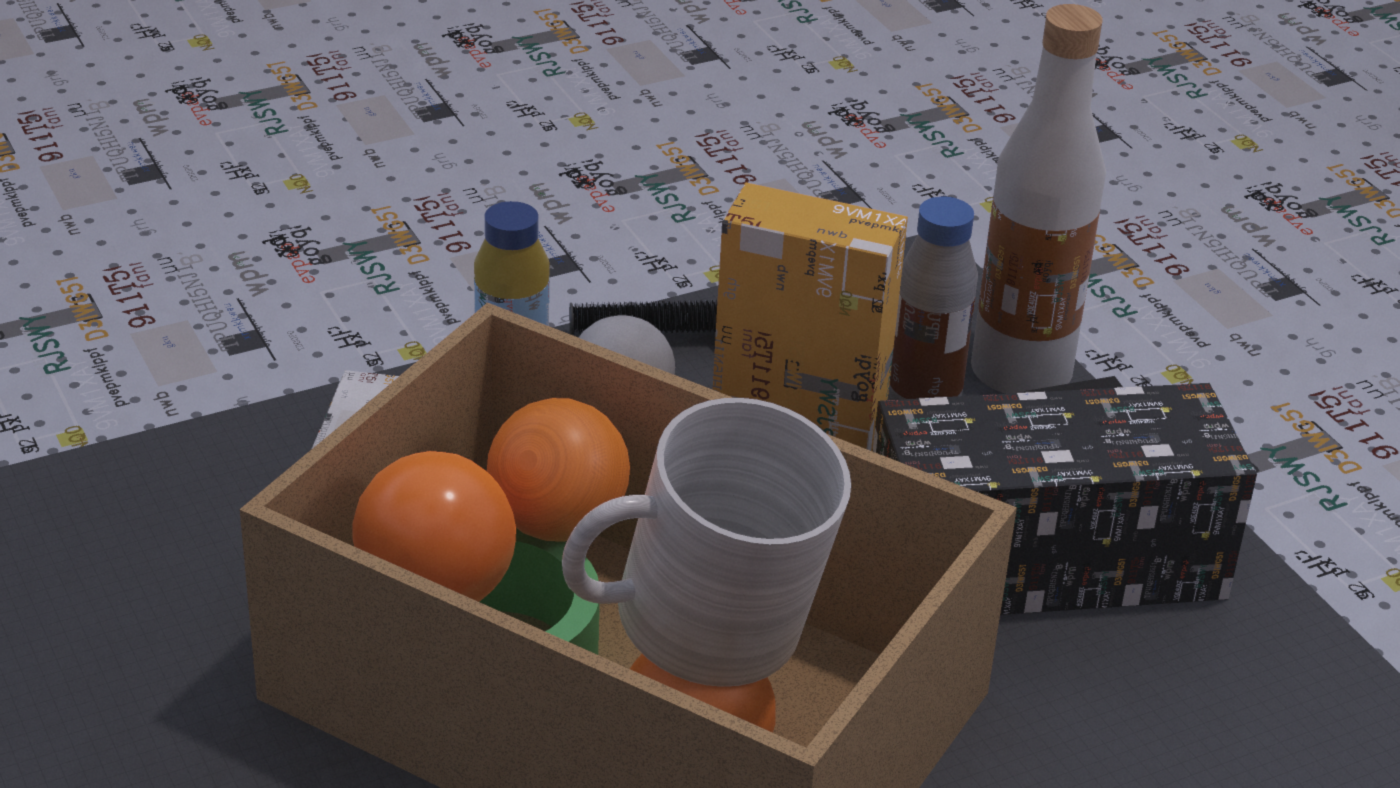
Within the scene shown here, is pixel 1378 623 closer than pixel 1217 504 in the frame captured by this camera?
No

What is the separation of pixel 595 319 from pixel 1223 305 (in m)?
1.382

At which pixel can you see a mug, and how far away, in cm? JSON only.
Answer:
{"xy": [708, 572], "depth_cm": 106.0}

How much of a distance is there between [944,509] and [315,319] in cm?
150.3

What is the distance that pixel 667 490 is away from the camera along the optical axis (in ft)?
3.458

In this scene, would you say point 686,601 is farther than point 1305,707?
No

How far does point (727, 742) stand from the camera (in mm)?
1030

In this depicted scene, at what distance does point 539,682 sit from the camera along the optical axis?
1076 mm

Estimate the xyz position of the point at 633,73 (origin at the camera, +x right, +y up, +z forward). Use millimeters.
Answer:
(-82, 393, 3009)

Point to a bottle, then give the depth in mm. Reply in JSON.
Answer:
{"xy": [935, 304], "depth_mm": 1346}

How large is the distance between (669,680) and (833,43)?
2.064m

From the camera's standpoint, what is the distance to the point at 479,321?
125.2 cm

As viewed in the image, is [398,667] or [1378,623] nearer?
[398,667]

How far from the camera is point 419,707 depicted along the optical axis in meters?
1.131

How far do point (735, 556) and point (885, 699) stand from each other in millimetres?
93

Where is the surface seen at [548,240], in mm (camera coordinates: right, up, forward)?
(-167, 169, 2706)

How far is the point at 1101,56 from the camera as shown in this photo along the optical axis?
309.4 cm

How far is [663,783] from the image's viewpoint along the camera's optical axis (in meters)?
1.067

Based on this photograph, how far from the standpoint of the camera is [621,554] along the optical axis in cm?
129.0
